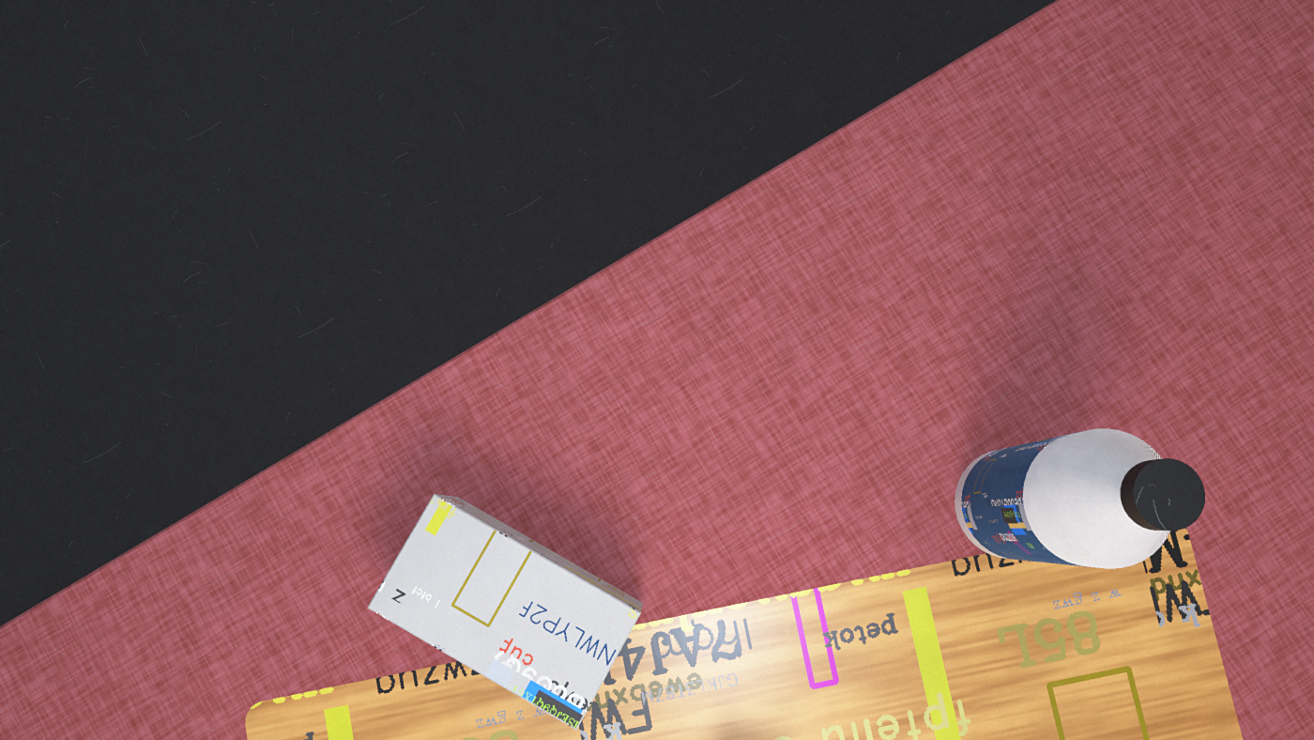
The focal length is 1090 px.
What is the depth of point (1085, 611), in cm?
64.9
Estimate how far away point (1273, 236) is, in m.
0.68
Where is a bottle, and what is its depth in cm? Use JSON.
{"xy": [1077, 500], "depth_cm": 49.3}
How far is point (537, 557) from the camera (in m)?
0.58
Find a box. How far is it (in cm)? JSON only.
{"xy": [507, 608], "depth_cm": 57.6}
